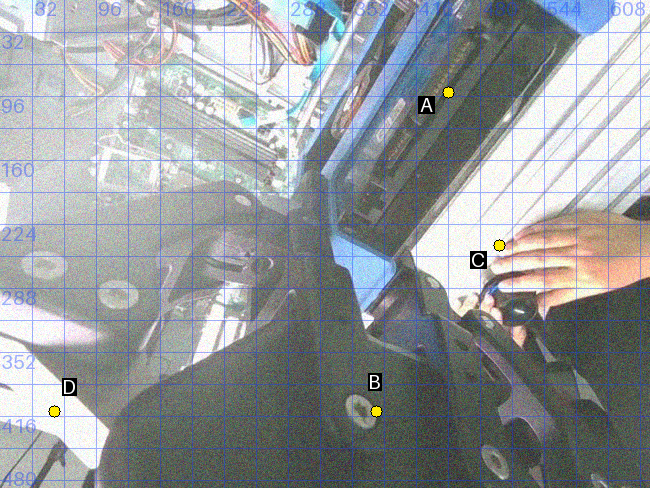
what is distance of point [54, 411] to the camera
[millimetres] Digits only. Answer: 64
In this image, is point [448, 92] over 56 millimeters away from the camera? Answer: Yep
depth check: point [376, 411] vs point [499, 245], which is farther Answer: point [499, 245]
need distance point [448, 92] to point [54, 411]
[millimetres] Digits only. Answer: 121
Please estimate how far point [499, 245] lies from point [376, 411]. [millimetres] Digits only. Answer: 453
